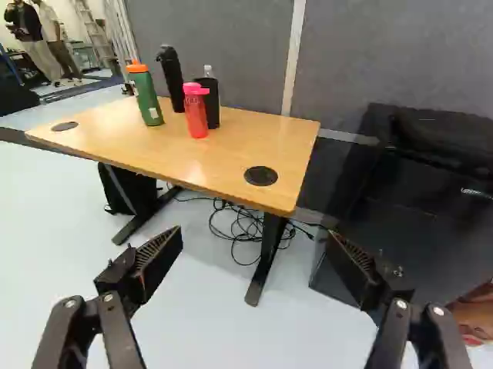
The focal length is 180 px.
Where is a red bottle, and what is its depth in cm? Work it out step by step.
Position in the image: (194, 91)
Endpoints: (196, 82), (196, 137)
Apparent size = 137 - 82 = 55 px
Real size ≈ 17.6 cm
Distance from the camera = focal length × real size / apparent size = 180 × 17.6 / 55 = 57.6 cm
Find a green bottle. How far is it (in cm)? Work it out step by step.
Position in the image: (139, 74)
Endpoints: (136, 97), (154, 91)
Apparent size = √((154 - 136)² + (97 - 91)²) = 19 px
Real size ≈ 6.6 cm
Distance from the camera = focal length × real size / apparent size = 180 × 6.6 / 19 = 62.5 cm
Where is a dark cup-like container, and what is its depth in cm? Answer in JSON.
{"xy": [211, 99], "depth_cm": 68.0}
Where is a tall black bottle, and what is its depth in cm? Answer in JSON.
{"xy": [166, 55], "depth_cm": 73.2}
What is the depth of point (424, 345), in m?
0.098
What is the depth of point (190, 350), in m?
0.719
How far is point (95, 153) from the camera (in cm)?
57.9
